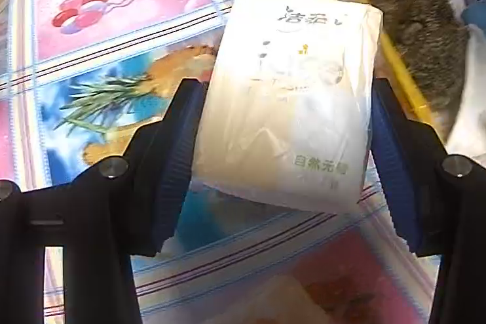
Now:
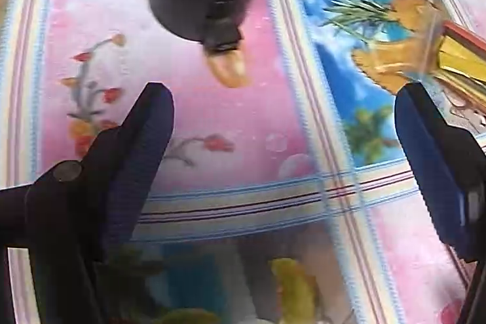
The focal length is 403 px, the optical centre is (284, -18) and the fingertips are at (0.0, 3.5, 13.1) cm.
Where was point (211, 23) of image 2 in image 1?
out of view
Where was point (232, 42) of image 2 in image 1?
out of view
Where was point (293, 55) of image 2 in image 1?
[23, 169]
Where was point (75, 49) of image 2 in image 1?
out of view
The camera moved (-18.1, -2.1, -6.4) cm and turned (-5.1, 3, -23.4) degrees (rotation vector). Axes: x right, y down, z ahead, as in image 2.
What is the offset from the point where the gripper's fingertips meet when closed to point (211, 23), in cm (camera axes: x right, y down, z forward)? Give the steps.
Same point in image 1: out of view, so can't triangulate
Depth ≈ 19.7 cm
Right of the camera = (x - centre x) * depth / focal length = (211 - 284) * 19.7 / 403 = -3.6 cm
Down from the camera = (y - centre y) * depth / focal length = (23 - (-18)) * 19.7 / 403 = 2.0 cm
From the fingertips = (right, down, depth) - fingertips = (-3.6, 2.0, 19.7) - (0.0, 3.5, 13.1) = (-3.6, -1.5, 6.6) cm
Would the fingertips close on that exact spot? no
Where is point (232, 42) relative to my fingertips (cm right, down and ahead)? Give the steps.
Same point in image 1: out of view, so can't triangulate
Depth ≈ 19.9 cm
Right of the camera = (x - centre x) * depth / focal length = (232 - 284) * 19.9 / 403 = -2.6 cm
Down from the camera = (y - centre y) * depth / focal length = (42 - (-18)) * 19.9 / 403 = 3.0 cm
From the fingertips = (right, down, depth) - fingertips = (-2.6, 3.0, 19.9) - (0.0, 3.5, 13.1) = (-2.6, -0.5, 6.8) cm
Would the fingertips close on that exact spot? no
